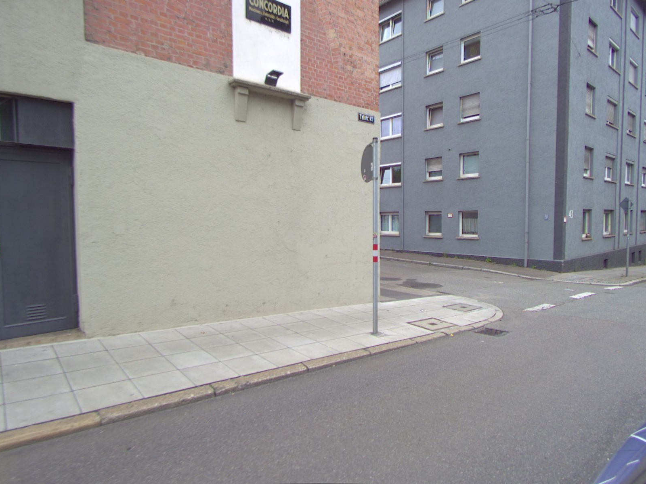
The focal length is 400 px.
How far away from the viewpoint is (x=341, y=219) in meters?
8.05

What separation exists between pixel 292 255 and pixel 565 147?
13.7 m

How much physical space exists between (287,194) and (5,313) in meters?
4.28

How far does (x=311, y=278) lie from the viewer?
299 inches

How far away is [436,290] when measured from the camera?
38.5ft

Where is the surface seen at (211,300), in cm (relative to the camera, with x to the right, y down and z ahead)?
(-175, 89, 634)

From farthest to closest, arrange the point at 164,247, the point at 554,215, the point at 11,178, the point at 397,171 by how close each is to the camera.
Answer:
the point at 397,171 → the point at 554,215 → the point at 164,247 → the point at 11,178

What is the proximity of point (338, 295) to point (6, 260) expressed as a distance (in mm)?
5326

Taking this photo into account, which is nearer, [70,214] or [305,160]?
[70,214]

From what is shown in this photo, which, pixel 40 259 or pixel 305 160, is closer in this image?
pixel 40 259

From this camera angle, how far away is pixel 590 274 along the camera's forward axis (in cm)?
1524

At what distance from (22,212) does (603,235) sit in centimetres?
2204

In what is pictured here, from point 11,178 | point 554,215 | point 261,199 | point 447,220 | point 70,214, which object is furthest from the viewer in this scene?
point 447,220

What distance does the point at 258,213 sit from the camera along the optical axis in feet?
22.4

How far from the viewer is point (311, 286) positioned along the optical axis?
24.9 ft

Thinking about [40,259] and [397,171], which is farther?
[397,171]

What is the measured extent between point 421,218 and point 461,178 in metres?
2.93

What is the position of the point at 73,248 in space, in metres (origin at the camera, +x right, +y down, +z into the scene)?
(-3.29, 0.08, 5.27)

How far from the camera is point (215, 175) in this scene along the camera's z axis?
628 cm

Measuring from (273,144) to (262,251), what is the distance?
1.79 meters

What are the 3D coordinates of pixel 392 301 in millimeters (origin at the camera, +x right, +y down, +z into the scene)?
(1532, 1260, 8888)

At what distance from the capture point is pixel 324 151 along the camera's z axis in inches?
301

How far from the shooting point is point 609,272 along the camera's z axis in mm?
16657
